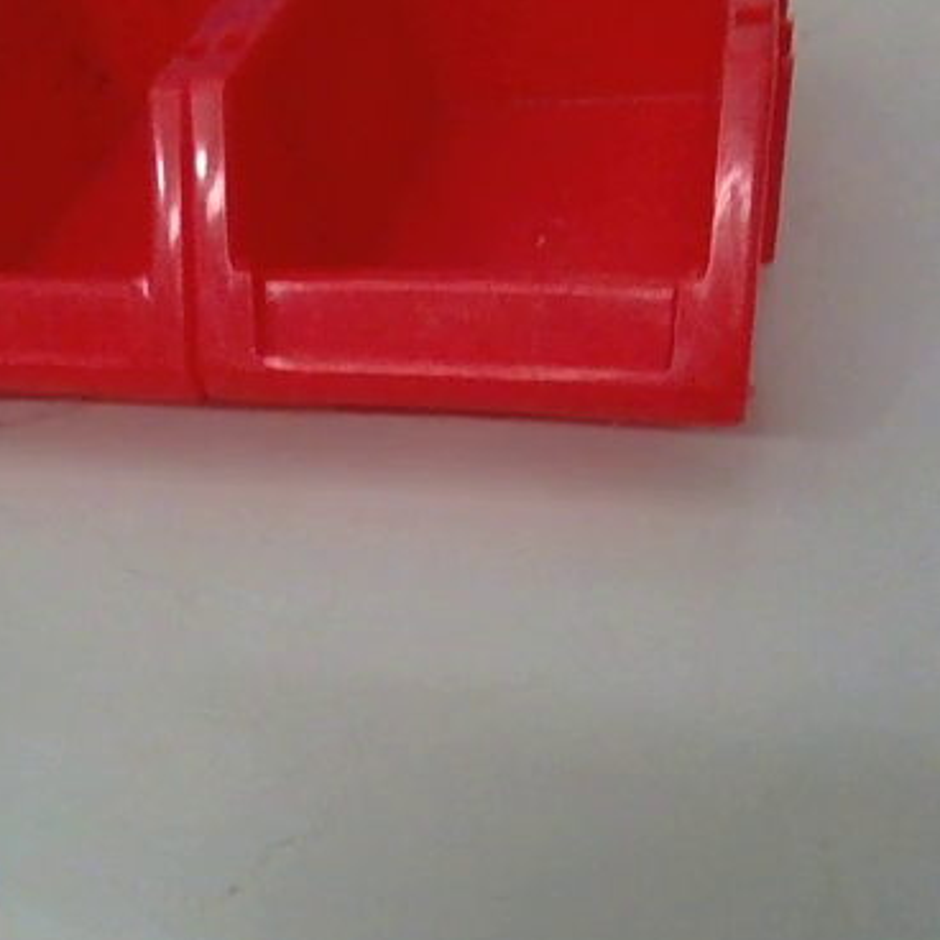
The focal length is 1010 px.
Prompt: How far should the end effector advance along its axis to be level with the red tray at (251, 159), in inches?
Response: 6.5 inches.

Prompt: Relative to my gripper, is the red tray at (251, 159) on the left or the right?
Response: Left.

